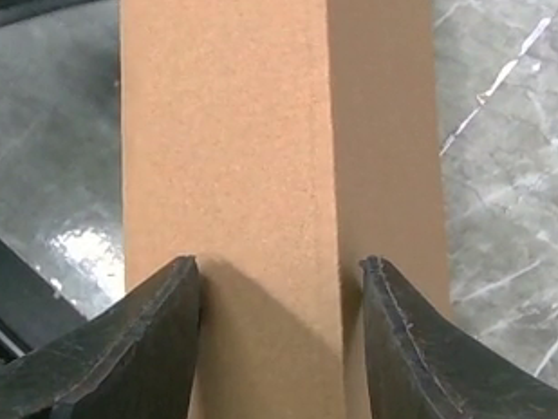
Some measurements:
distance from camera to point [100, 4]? 0.308 m
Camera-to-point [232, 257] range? 0.151 m
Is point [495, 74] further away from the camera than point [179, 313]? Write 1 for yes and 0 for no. 1
